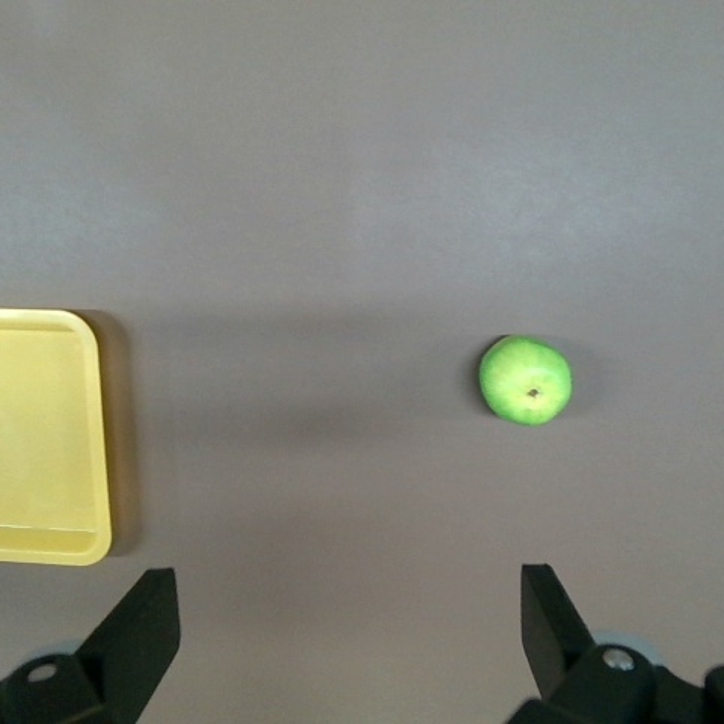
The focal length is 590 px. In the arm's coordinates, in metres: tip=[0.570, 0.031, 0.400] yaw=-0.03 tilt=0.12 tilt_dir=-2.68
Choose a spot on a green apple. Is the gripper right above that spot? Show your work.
Green apple: at (524, 376)
Going straight down, the gripper lands at: (415, 355)
Gap right in the picture ~ 0.093 m
Gap up in the picture ~ -0.006 m
Picture right, in the arm's axes = (cos(yaw), sin(yaw)) = (cos(-0.03), sin(-0.03)) = (1.000, -0.030)
Picture up, in the arm's axes = (-sin(yaw), cos(yaw)) = (0.030, 1.000)
Move = gap right * picture right + gap up * picture up = 0.093 * (1.000, -0.030) + (-0.006) * (0.030, 1.000) = (0.093, -0.009) m
Goal = tip + move = (0.570, 0.031) + (0.093, -0.009) = (0.663, 0.022) m
Distance to move = sqrt(0.093**2 + (-0.009)**2) = 0.093 m
Lined up (within 0.02 m)? 0.093 >= 0.02, so no
